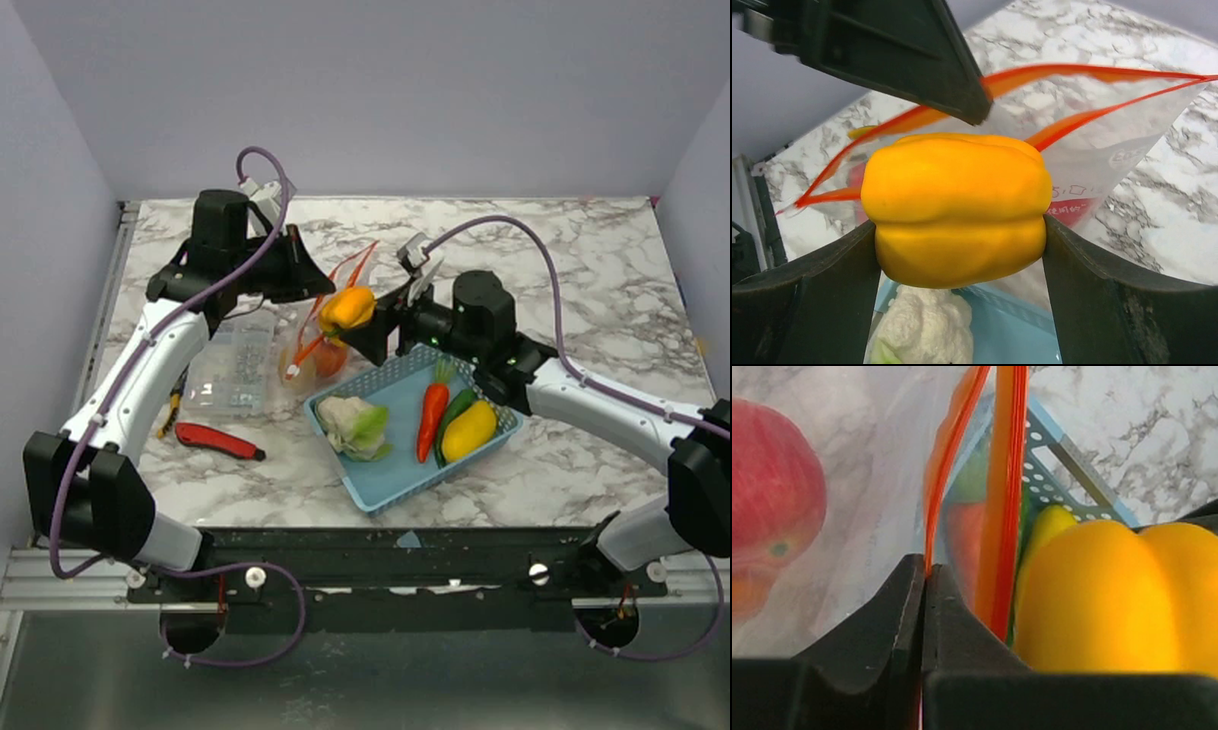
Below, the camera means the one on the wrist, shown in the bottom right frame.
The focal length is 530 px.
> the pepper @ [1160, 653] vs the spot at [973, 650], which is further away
the pepper @ [1160, 653]
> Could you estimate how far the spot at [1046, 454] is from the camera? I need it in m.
approximately 0.445 m
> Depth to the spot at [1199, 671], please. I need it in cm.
approximately 11.6 cm
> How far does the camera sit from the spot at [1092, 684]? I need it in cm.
approximately 3.5 cm
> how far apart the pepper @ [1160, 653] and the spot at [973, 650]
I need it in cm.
approximately 5.0 cm
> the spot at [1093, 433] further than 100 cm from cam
nope
